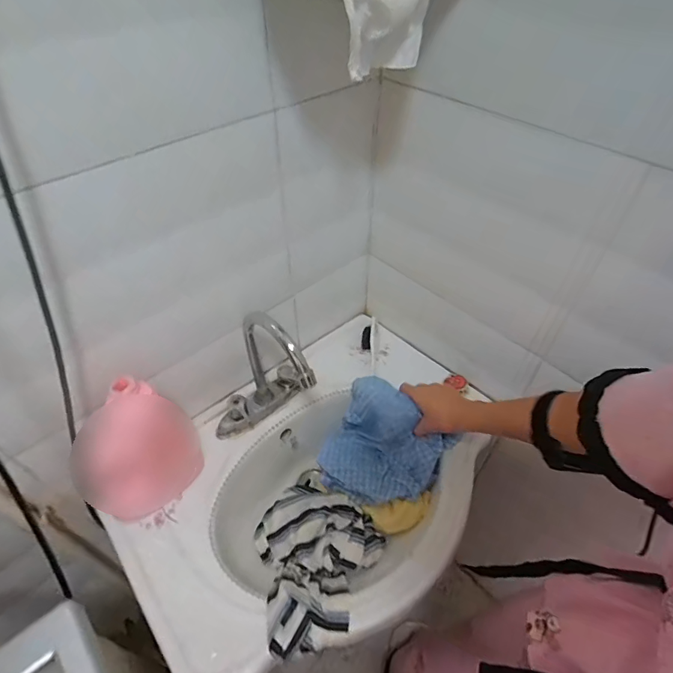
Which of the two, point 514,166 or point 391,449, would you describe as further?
point 391,449

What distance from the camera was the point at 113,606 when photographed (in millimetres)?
839

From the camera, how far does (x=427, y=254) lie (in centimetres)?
71.3

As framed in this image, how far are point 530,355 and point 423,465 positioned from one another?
24.0 cm

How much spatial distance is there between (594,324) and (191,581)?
2.041ft

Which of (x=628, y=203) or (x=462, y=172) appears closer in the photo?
(x=628, y=203)

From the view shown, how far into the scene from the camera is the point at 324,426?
3.329 feet

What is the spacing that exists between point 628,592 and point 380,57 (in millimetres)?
564

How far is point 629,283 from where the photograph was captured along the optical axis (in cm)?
47.9

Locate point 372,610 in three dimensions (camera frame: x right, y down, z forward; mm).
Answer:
(46, 343, 523)

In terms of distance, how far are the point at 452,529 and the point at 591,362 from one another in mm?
297

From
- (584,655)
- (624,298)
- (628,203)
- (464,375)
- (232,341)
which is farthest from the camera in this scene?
(464,375)

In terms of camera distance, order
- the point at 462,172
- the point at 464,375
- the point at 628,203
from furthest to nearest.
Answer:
the point at 464,375, the point at 462,172, the point at 628,203

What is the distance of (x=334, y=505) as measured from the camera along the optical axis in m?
0.641

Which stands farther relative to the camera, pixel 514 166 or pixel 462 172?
pixel 462 172

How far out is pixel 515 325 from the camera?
646mm

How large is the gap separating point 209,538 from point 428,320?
0.517 metres

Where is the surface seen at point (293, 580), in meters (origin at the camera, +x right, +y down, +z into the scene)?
(-0.058, 0.328, 0.562)

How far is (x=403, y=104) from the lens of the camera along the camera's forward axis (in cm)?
57.5

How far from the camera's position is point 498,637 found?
0.589m

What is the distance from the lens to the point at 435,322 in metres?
0.782

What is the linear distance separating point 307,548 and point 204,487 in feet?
0.608

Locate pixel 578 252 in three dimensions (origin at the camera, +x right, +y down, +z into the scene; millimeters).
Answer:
(295, -102, 508)
